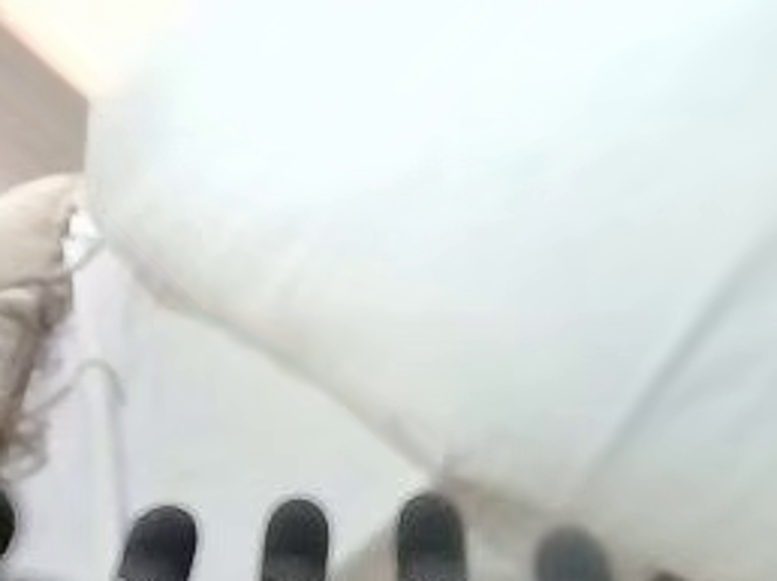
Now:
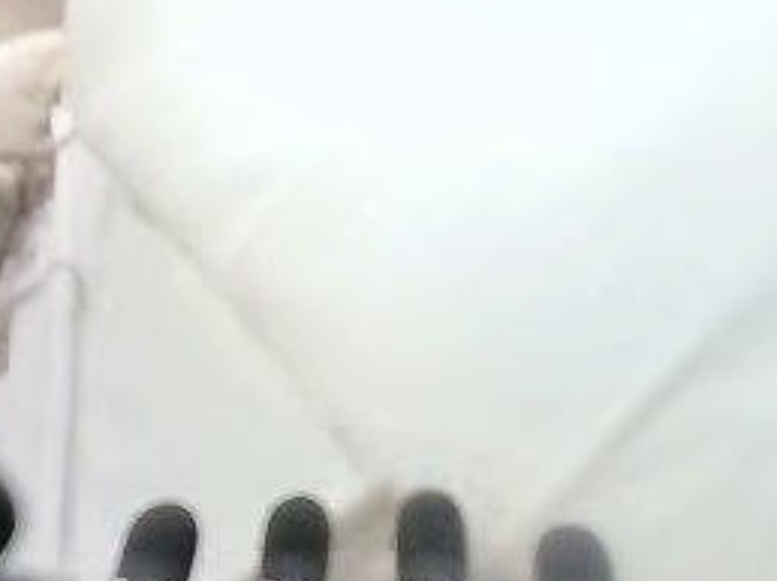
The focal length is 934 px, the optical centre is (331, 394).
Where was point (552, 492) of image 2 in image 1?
[605, 441]
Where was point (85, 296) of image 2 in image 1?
[118, 385]
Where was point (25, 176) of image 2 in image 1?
[45, 297]
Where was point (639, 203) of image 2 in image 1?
[656, 170]
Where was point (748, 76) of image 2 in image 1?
[735, 53]
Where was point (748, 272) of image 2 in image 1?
[763, 211]
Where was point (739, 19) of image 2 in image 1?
[719, 11]
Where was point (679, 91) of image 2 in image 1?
[676, 75]
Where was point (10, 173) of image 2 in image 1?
[30, 295]
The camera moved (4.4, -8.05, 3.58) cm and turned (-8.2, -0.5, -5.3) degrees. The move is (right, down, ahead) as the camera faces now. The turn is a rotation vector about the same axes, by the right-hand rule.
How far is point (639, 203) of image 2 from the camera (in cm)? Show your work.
In image 1: (656, 170)
Lens distortion: small
With the camera's turn undone = (656, 170) rotated by (8.2, 0.5, 5.3) degrees = (706, 55)
Shift in y = 55 − 203 = -148 px
Pixels from centre = 55 − 394 = -339 px
Depth = (focal length × move down − pixels from centre × move ahead) ÷ shift = (934 × (-8.05) − (-339) × 3.58) ÷ (-148) = (-7518.7 − (-1213.62)) ÷ (-148) = -6305.08 ÷ (-148) = 42.6 cm
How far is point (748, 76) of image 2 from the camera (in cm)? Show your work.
In image 1: (735, 53)
Lens distortion: too large to triangulate
Estimated depth ≈ 41.6 cm
